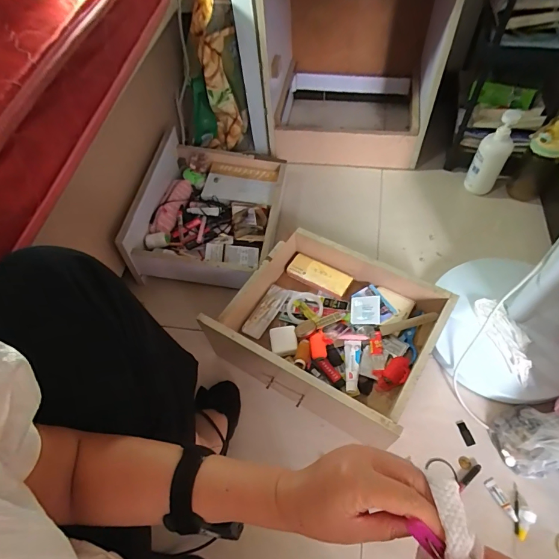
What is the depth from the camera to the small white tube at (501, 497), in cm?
62.9
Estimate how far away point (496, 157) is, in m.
0.880
